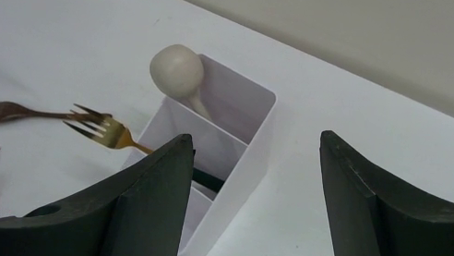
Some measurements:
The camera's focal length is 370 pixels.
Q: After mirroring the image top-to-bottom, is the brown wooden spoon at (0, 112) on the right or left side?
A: Left
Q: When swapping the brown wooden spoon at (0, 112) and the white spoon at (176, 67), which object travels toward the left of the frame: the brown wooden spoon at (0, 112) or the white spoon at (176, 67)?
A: The white spoon
